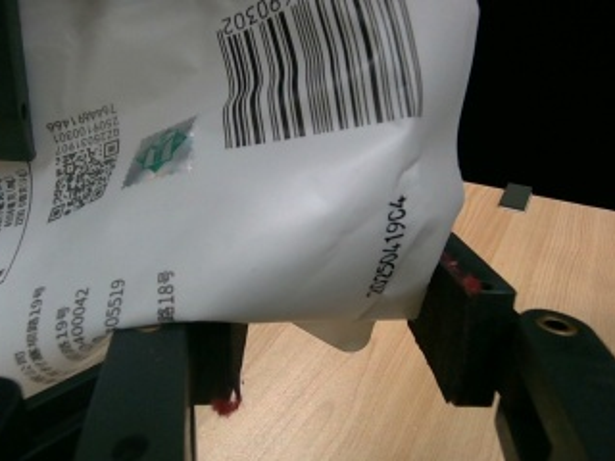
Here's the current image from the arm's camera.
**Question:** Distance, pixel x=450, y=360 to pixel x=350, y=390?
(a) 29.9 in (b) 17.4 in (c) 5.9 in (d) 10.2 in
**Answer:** c

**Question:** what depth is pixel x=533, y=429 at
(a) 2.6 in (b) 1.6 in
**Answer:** a

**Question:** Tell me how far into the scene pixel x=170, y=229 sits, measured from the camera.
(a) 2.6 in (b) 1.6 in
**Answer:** a

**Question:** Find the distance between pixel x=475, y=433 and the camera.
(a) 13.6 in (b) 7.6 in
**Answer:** b

